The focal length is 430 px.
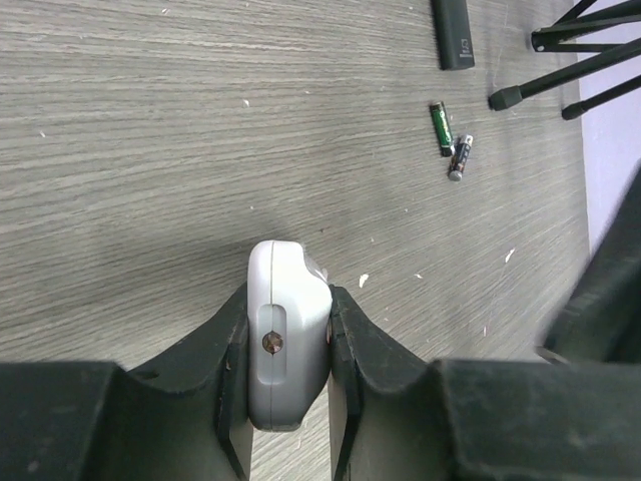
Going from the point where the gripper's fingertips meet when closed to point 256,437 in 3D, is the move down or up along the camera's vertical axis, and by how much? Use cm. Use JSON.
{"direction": "down", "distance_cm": 8.3}

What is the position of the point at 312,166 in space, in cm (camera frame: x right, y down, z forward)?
(-0.5, -4.2, 25.0)

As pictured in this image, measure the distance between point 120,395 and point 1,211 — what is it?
141 millimetres

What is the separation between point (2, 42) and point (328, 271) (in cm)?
18.4

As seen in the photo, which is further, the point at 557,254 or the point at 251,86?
the point at 557,254

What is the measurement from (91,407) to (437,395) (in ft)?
0.10

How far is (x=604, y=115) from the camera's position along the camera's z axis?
2.040 feet

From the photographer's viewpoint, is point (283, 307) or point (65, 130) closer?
point (283, 307)

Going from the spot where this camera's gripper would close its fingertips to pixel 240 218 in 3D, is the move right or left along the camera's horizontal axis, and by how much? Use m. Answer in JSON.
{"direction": "left", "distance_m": 0.029}

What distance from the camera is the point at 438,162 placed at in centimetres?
34.9

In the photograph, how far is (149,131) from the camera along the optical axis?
18.1cm

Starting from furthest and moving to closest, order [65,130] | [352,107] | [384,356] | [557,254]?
[557,254] > [352,107] > [65,130] > [384,356]

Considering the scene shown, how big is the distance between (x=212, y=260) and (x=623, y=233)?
168 millimetres

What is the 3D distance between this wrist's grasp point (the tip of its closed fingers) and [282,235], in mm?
88

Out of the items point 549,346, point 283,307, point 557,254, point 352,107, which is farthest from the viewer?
point 557,254

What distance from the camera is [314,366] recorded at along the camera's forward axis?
0.11 meters

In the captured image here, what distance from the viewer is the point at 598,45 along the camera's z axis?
458 mm

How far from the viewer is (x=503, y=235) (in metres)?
0.43

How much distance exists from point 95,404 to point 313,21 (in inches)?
10.17

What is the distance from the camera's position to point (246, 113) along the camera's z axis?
21.7 cm

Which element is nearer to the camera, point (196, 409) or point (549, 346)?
point (196, 409)

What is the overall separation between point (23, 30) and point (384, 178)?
214 millimetres

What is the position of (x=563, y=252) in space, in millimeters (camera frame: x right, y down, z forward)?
(307, 15, 563)

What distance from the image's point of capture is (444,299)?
35.3cm

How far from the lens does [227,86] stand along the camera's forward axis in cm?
20.9

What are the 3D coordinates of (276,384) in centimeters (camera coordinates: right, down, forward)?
(-1.1, 3.5, 10.5)

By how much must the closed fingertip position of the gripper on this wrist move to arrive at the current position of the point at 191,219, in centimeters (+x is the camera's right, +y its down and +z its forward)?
(-4.8, -2.8, 4.6)
